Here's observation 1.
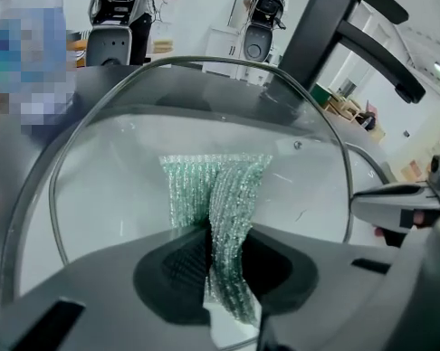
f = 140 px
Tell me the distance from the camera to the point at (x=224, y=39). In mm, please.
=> Approximately 1219 mm.
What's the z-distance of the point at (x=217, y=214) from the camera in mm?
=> Approximately 93 mm.
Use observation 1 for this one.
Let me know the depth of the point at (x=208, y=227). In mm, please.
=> Approximately 96 mm.
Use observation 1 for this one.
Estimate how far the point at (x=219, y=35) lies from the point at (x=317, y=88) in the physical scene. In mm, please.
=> Approximately 1725 mm.
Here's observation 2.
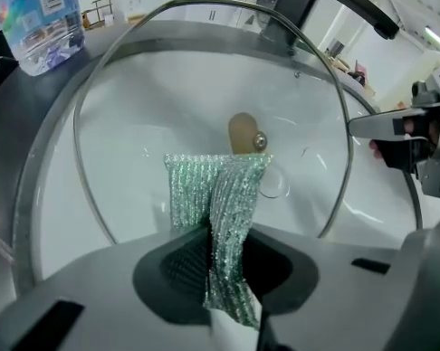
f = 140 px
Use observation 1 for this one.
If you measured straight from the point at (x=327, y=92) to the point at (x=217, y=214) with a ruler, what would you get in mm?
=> Approximately 2880 mm.
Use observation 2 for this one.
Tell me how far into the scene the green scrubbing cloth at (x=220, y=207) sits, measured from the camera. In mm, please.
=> Approximately 92 mm.
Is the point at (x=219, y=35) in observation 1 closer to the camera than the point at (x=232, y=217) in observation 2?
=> No.
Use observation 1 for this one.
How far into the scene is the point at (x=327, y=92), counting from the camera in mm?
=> Approximately 1725 mm.
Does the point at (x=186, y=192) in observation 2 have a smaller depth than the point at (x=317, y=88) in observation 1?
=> Yes.
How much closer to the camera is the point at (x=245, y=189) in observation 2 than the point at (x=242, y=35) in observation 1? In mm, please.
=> 1073 mm.
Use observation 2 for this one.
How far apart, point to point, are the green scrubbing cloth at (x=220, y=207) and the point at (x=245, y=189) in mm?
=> Approximately 21 mm.
